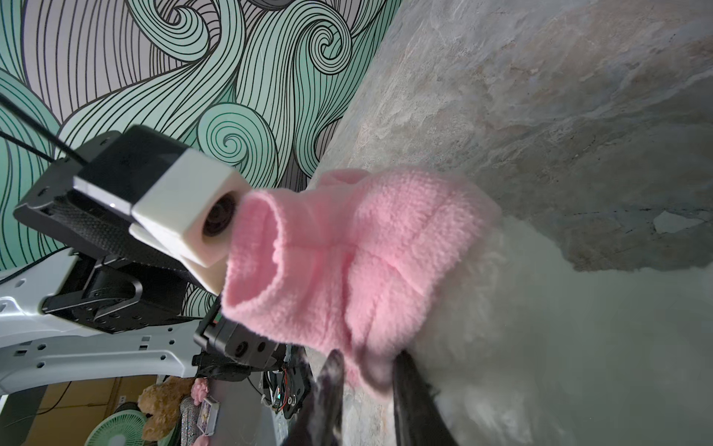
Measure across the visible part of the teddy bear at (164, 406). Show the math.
True size ≈ 11.2 cm
Edge pixels: (140, 395), (180, 414)
Size in pixels = √((180 - 140)² + (414 - 395)²) = 44 px
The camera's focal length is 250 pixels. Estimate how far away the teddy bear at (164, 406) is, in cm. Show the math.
Distance = focal length · true size / size in pixels = 250 · 11.2 / 44 = 63.6 cm
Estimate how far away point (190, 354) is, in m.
0.355
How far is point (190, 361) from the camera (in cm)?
35.3
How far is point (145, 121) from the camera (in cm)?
48.6
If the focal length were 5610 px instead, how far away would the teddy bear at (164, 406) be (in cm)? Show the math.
Distance = focal length · true size / size in pixels = 5610 · 11.2 / 44 = 1428.0 cm
